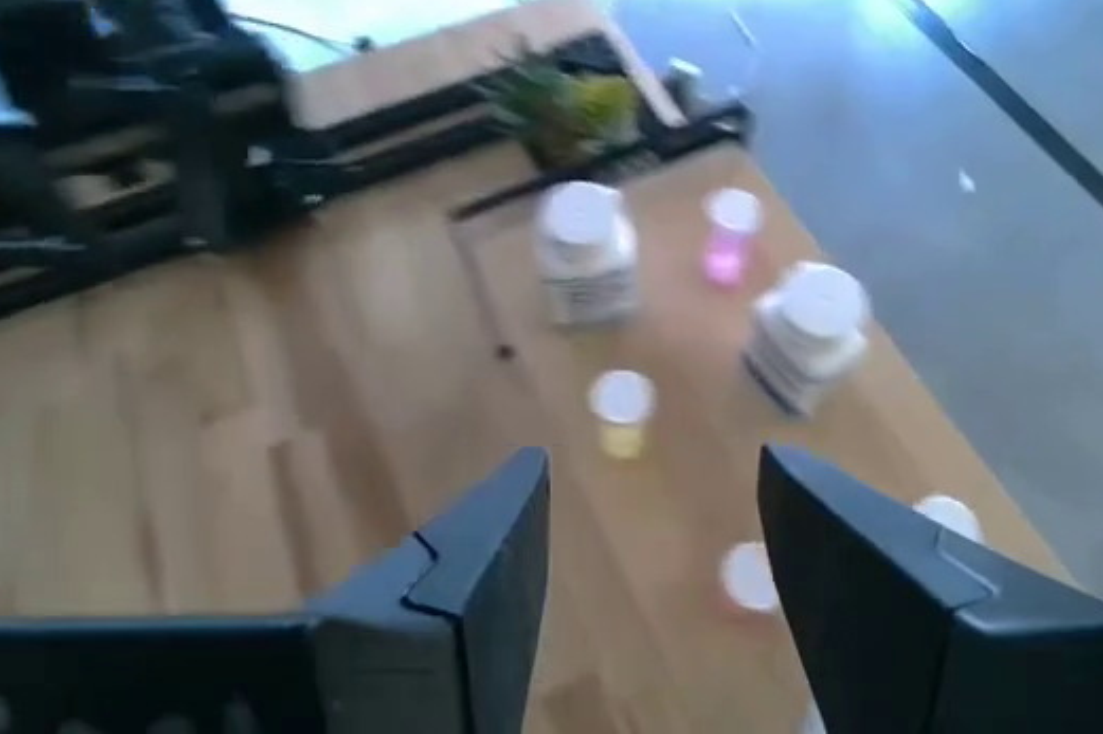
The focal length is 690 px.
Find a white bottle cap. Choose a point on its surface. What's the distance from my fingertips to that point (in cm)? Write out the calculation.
Where the fingertips would meet: at (665, 473), depth: about 10.9 cm
White bottle cap: at (824, 301), depth: about 31.2 cm
Ahead = object depth - fingertip depth = 31.2 - 10.9 = 20.3 cm
Right of the fingertips: about 9.2 cm
Down from the fingertips: about -4.3 cm
Straight-line distance = sqrt(ahead^2 + right^2 + down^2) = sqrt(20.3^2 + 9.2^2 + (-4.3)^2) = 22.7 cm
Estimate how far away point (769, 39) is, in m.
2.007
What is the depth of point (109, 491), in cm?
51.9
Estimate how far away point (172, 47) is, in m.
0.345
